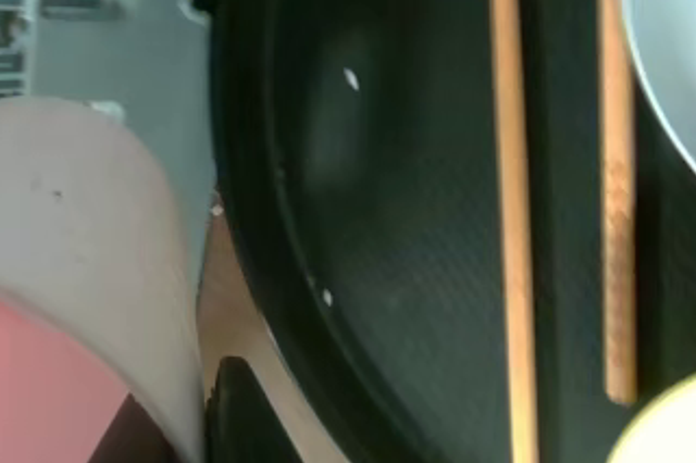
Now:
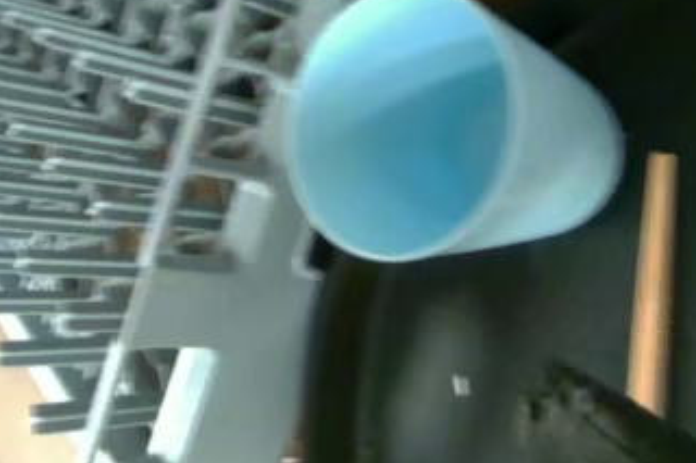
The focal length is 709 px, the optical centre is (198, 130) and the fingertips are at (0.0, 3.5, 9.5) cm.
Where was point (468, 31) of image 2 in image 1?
out of view
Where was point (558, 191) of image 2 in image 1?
out of view
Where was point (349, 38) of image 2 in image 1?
out of view
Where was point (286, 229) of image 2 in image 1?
out of view
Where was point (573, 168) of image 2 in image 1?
out of view
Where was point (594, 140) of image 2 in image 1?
out of view
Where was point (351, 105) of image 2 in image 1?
out of view
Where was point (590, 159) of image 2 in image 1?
out of view
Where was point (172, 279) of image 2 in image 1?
[59, 29]
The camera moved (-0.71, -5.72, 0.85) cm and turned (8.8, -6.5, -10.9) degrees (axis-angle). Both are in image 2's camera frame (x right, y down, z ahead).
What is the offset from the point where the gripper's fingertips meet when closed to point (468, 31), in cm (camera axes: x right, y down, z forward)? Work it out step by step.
Same point in image 1: out of view, so can't triangulate
Estimated depth ≈ 19.7 cm
Right of the camera = (x - centre x) * depth / focal length = (468 - 198) * 19.7 / 709 = 7.5 cm
Down from the camera = (y - centre y) * depth / focal length = (31 - 130) * 19.7 / 709 = -2.8 cm
From the fingertips = (right, down, depth) - fingertips = (7.5, -2.8, 19.7) - (0.0, 3.5, 9.5) = (7.5, -6.3, 10.2) cm
Between the fingers? no
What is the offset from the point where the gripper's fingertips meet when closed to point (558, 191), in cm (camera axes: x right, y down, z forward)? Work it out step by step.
Same point in image 1: out of view, so can't triangulate
Estimated depth ≈ 19.4 cm
Right of the camera = (x - centre x) * depth / focal length = (558 - 198) * 19.4 / 709 = 9.9 cm
Down from the camera = (y - centre y) * depth / focal length = (191 - 130) * 19.4 / 709 = 1.7 cm
From the fingertips = (right, down, depth) - fingertips = (9.9, 1.7, 19.4) - (0.0, 3.5, 9.5) = (9.9, -1.8, 9.9) cm
Between the fingers? no
